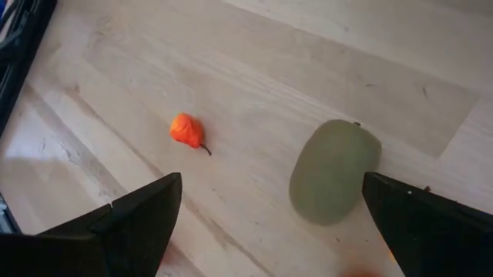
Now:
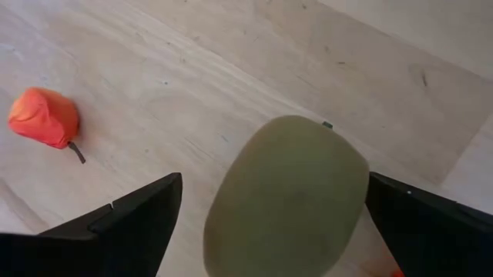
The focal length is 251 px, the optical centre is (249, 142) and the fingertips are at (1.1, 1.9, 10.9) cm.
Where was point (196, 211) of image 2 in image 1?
[281, 184]
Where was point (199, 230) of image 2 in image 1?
[284, 195]
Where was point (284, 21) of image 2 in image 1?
[331, 61]
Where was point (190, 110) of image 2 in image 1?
[273, 120]
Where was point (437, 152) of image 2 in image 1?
[435, 137]
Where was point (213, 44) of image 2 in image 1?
[286, 79]
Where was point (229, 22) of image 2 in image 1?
[295, 65]
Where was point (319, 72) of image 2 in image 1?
[354, 92]
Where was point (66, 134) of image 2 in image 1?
[199, 139]
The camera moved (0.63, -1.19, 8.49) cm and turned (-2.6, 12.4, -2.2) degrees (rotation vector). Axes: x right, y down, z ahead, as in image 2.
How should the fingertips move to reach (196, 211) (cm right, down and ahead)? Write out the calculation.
In image 1: (281, 184)
Lens distortion: small
Without the rotation = (281, 184) rotated by (2.6, -12.4, 2.2) degrees = (225, 172)
Shift in y = 172 - 211 = -39 px
Pixels from centre = 172 - 142 = 30 px
Depth = (focal length × move down - pixels from centre × move ahead) / shift = (251 × (-1.19) - 30 × 8.49) / (-39) = (-298.69 - 254.7) / (-39) = -553.39 / (-39) = 14.2 cm
Right of the camera = (x - centre x) × depth / focal length = (196 - 249) × 14.2 / 251 = -3.0 cm
Down from the camera = (y - centre y) × depth / focal length = (211 - 142) × 14.2 / 251 = 3.9 cm
Offset = (right, down, depth) - fingertips = (-3.0, 3.9, 14.2) - (1.1, 1.9, 10.9) = (-4.1, 2.0, 3.3) cm
Between the fingers? no
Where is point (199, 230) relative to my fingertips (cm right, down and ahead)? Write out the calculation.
In image 1: (284, 195)
Lens distortion: small
Without the rotation = (284, 195) rotated by (2.6, -12.4, 2.2) degrees = (228, 183)
Shift in y = 183 - 230 = -47 px
Pixels from centre = 183 - 142 = 41 px
Depth = (focal length × move down - pixels from centre × move ahead) / shift = (251 × (-1.19) - 41 × 8.49) / (-47) = (-298.69 - 348.09) / (-47) = -646.78 / (-47) = 13.8 cm
Right of the camera = (x - centre x) × depth / focal length = (199 - 249) × 13.8 / 251 = -2.7 cm
Down from the camera = (y - centre y) × depth / focal length = (230 - 142) × 13.8 / 251 = 4.8 cm
Offset = (right, down, depth) - fingertips = (-2.7, 4.8, 13.8) - (1.1, 1.9, 10.9) = (-3.8, 2.9, 2.9) cm
Between the fingers? no
